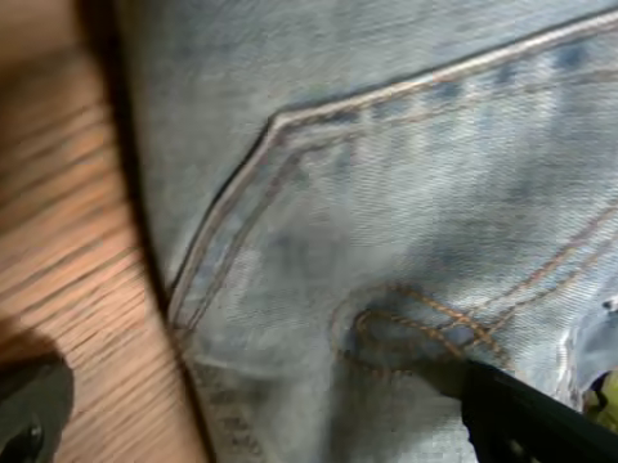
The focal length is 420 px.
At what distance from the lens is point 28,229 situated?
0.247 feet

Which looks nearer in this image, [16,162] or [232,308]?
[16,162]

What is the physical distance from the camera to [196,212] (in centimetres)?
9.2

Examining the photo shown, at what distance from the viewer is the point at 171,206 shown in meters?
0.090

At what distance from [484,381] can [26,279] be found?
0.096 metres

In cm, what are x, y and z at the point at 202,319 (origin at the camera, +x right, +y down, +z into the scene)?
(-2.7, 2.3, 10.5)

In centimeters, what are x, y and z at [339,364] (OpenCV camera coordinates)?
(0.8, 3.8, 12.1)

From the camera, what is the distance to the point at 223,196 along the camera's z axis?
0.300 feet

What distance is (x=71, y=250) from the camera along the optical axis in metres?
0.082

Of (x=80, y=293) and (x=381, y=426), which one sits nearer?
(x=80, y=293)

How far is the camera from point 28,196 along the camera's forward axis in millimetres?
73

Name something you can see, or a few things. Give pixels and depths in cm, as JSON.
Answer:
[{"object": "denim", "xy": [268, 425], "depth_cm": 12.4}]

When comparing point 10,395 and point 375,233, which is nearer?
point 10,395

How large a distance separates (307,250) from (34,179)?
0.061m

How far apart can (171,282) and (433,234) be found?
0.227 feet

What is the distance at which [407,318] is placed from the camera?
0.119 meters

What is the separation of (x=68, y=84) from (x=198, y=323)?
0.063m

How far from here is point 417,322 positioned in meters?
0.119
